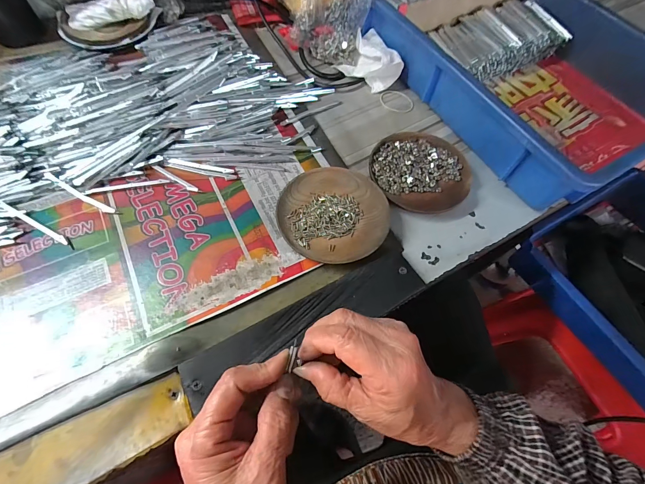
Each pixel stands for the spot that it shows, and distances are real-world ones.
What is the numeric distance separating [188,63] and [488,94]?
1.156 ft

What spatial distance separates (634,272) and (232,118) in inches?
23.98

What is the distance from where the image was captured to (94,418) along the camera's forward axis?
244 mm

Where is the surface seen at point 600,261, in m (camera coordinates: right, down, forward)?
(0.402, 0.028, 0.454)

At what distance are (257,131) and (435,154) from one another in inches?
8.54

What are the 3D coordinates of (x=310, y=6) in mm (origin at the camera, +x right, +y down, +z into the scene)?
(-16, -324, 432)

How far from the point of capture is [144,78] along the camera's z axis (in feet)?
1.240

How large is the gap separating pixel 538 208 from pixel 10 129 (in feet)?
1.942

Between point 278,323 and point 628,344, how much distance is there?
0.435 metres

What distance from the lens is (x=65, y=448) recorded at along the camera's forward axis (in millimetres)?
235

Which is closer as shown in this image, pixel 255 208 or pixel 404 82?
pixel 255 208

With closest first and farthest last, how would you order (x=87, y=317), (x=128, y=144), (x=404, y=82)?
1. (x=87, y=317)
2. (x=128, y=144)
3. (x=404, y=82)

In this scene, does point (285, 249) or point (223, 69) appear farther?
point (223, 69)

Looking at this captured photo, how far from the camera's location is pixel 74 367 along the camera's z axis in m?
0.259

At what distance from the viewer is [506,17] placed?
0.473 m

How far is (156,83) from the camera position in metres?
0.371

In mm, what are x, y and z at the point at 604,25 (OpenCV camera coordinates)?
(396, -305, 441)

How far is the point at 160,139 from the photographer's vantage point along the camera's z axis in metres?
0.364

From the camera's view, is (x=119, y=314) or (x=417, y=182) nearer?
(x=119, y=314)

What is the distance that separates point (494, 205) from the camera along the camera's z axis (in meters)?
0.367

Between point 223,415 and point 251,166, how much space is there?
0.265 metres

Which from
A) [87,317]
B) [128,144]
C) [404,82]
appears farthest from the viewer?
[404,82]

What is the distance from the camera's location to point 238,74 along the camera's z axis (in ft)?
1.286
